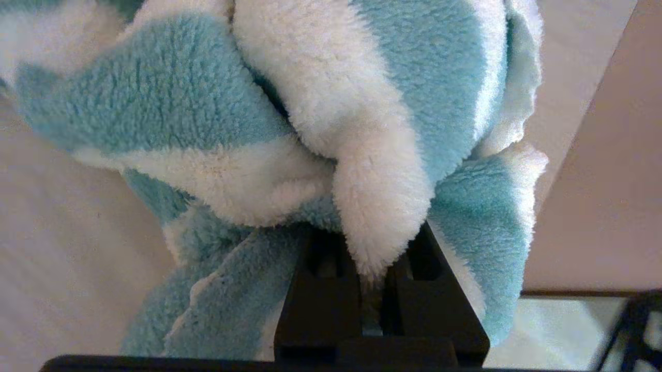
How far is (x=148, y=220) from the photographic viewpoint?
185 mm
